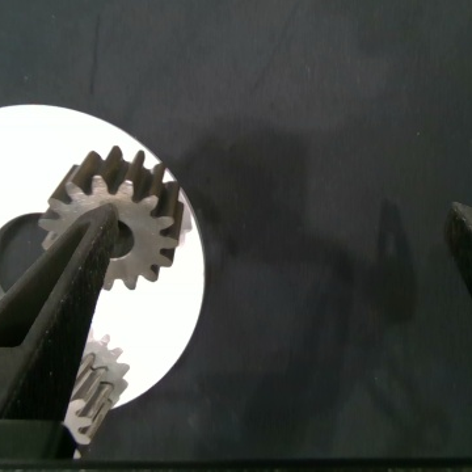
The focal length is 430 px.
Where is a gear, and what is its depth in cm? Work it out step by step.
Location: (112, 181)
Endpoints: (64, 179), (173, 253)
Size in the image = √((173 - 64)² + (253 - 179)²) = 132 px
True size ≈ 4.0 cm
Distance from the camera = focal length · true size / size in the image = 430 · 4.0 / 132 = 13.0 cm
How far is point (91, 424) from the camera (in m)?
0.170
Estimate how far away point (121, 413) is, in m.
0.203
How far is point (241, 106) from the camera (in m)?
0.178
